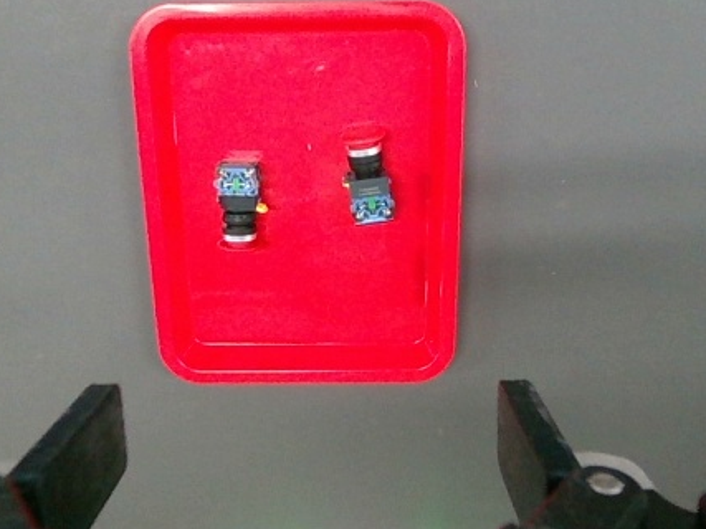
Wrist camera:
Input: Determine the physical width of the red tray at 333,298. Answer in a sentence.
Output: I'd estimate 10.4 inches.
